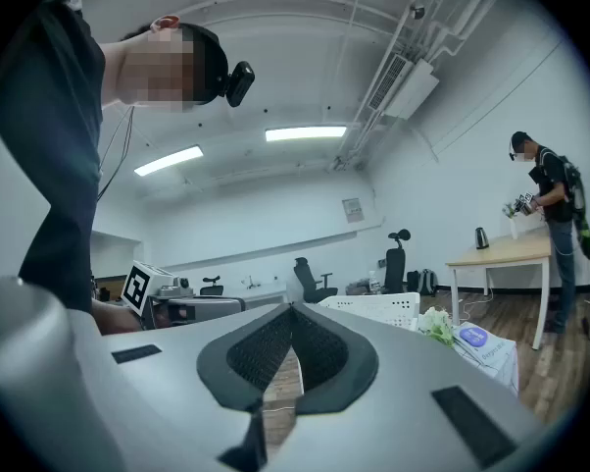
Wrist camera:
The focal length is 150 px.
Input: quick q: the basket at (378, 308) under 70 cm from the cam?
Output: Yes
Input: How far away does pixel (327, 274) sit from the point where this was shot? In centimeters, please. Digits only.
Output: 282.8
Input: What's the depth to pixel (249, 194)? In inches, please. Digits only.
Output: 124.6
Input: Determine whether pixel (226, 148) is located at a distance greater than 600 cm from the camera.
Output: No
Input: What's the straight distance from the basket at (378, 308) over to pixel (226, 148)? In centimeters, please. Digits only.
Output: 312.8
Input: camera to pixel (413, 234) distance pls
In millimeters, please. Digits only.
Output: 2474
